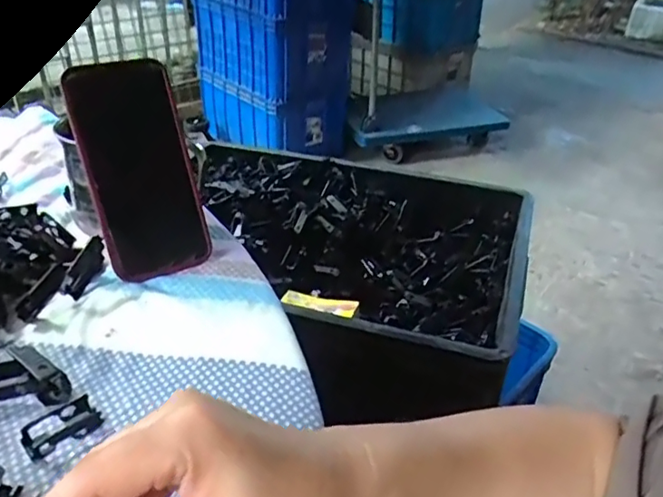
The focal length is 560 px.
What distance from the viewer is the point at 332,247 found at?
0.90 metres

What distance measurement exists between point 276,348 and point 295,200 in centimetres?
58.7

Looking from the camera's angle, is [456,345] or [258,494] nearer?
[258,494]

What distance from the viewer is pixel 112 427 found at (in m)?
0.32

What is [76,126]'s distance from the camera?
409mm

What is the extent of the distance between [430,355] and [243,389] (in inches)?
12.97

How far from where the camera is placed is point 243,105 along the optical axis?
2.49 metres

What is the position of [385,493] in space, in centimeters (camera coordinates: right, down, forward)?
(2.3, 10.3, 23.7)

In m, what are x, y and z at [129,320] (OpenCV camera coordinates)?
(-0.142, 0.051, 0.396)

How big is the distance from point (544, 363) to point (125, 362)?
903mm

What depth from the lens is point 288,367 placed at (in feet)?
1.21

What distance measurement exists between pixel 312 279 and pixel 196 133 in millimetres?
2067

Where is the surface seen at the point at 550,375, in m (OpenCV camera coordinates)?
(0.571, 0.329, 1.468)

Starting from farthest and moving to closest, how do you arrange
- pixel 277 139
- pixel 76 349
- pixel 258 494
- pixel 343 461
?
1. pixel 277 139
2. pixel 76 349
3. pixel 343 461
4. pixel 258 494

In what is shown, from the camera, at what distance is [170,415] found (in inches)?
8.15

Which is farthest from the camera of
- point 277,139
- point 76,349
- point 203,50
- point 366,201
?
point 203,50

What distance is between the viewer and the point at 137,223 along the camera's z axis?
428 millimetres

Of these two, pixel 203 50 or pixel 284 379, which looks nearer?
pixel 284 379

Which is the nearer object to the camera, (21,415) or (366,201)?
(21,415)

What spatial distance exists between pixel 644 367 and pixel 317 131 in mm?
1614

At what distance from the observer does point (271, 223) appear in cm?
88.6

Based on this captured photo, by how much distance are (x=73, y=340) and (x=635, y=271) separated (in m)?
1.97

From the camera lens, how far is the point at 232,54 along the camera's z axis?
8.053ft
